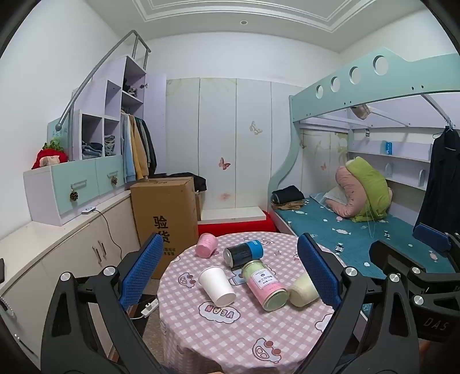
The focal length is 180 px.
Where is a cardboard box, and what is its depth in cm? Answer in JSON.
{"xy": [164, 219], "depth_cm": 119.2}
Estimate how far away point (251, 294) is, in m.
0.387
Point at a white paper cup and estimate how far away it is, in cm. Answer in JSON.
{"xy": [217, 285], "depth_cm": 35.7}
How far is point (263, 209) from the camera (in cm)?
202.7
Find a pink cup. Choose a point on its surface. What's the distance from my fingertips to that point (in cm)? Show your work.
Where the fingertips would meet: pixel (230, 231), depth ~ 13.1 cm
Pink cup: pixel (205, 244), depth ~ 55.2 cm
Forward = object depth - fingertip depth = 55.2 - 13.1 = 42.1 cm
Right of the fingertips ~ -8.0 cm
Down from the fingertips ~ 16.1 cm
Distance = sqrt(forward**2 + right**2 + down**2) = sqrt(42.1**2 + (-8.0)**2 + 16.1**2) = 45.8 cm
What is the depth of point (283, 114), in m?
1.836
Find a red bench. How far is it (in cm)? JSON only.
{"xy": [236, 227], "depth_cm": 161.8}
